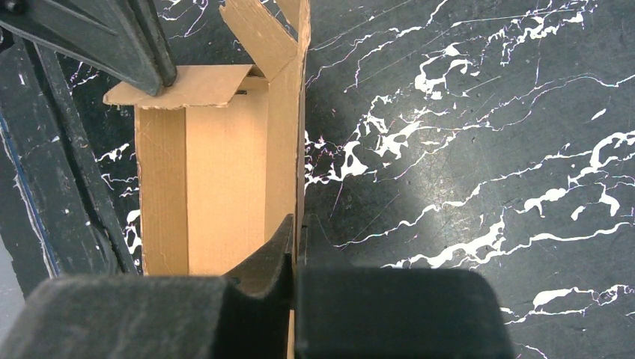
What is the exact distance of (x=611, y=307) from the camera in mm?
227

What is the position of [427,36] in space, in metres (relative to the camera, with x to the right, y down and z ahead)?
(0.083, -0.111, 0.244)

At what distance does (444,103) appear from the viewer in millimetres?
244

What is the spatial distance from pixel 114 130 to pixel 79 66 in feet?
0.253

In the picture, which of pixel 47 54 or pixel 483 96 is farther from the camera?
pixel 47 54

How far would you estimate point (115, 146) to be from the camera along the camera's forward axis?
0.319m

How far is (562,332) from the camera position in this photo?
0.773 feet

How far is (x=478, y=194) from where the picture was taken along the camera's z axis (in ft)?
0.797

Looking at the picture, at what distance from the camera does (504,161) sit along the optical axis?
0.778 ft

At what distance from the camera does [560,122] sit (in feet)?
0.744

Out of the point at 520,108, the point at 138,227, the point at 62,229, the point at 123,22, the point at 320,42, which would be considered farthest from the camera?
the point at 62,229

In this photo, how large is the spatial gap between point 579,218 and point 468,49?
0.145 meters

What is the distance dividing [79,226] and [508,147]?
41.2cm

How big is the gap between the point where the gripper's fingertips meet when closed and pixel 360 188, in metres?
0.123

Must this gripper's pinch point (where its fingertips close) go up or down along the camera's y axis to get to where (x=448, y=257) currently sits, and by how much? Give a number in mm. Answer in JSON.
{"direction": "down", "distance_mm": 41}

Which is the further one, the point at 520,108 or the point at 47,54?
the point at 47,54

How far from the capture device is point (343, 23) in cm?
25.8

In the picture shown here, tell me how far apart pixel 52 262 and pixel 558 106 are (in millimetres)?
492

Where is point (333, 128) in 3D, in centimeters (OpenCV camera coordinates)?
(1.3, -4.5, 26.6)

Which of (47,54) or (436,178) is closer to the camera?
(436,178)

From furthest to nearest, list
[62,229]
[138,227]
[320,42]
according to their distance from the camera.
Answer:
[62,229] > [138,227] > [320,42]

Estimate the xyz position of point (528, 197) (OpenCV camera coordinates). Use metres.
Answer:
(0.154, 0.011, 0.235)

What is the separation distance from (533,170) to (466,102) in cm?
6.9

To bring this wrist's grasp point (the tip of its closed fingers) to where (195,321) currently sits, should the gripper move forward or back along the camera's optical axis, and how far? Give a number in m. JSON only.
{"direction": "back", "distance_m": 0.119}

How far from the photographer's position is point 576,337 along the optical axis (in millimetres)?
234

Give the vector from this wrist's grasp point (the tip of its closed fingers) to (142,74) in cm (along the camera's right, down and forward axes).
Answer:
(-9.2, -7.9, 3.4)

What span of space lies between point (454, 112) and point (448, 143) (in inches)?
0.92
